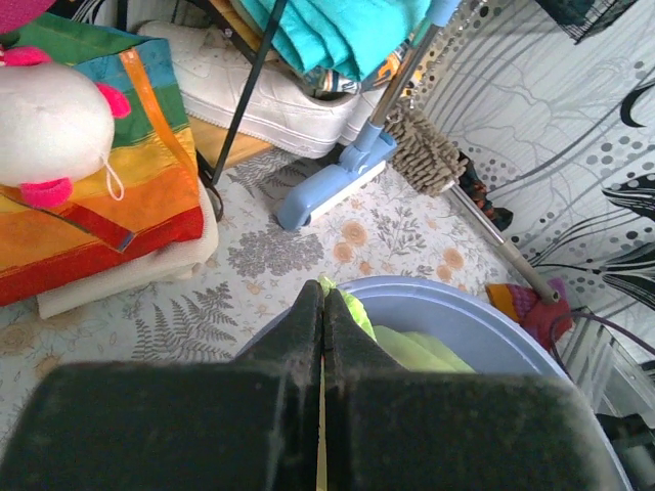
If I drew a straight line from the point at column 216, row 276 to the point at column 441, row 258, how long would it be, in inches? 14.5
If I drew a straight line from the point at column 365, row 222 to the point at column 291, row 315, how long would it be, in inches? 20.1
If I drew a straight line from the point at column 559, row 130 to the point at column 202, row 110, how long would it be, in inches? 22.6
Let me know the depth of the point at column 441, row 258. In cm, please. 65.1
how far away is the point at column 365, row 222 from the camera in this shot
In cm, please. 61.3
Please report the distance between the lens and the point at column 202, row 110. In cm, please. 50.2
